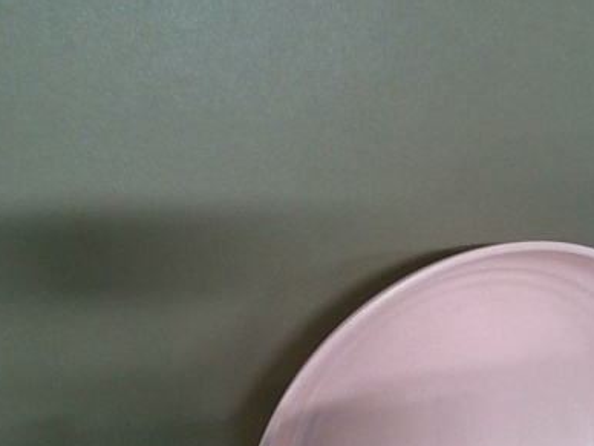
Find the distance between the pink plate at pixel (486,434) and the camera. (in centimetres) roughly 23 centimeters
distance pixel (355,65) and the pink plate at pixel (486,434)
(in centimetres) roughly 15 centimeters
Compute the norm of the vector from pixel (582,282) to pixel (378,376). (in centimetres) roughly 9 centimeters
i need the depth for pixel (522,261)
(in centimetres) roughly 21 centimeters
